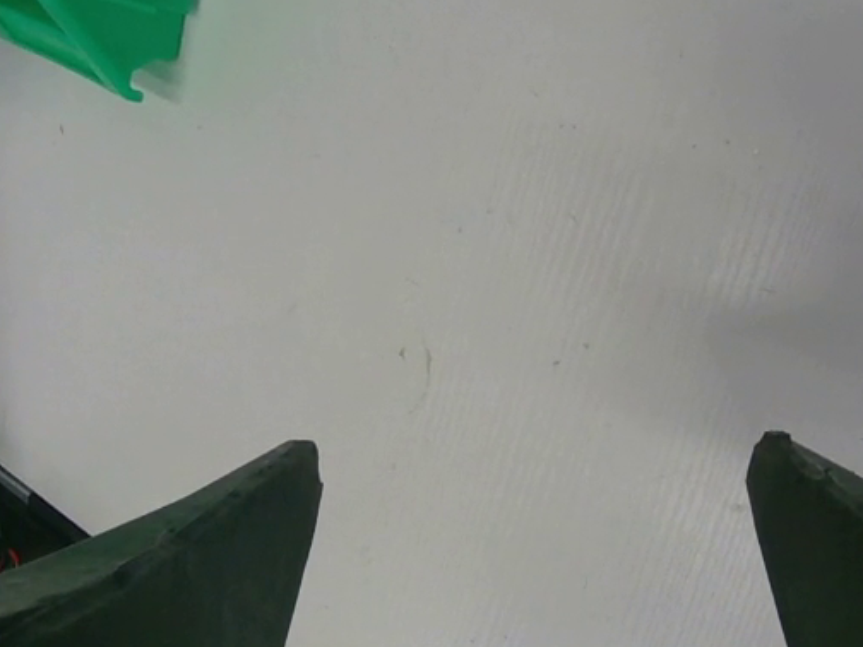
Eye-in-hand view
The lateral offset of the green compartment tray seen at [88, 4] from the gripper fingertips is 0.221 m left.
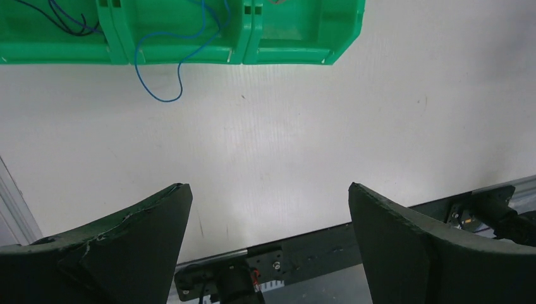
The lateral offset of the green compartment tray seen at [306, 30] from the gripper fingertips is 0.047 m right.
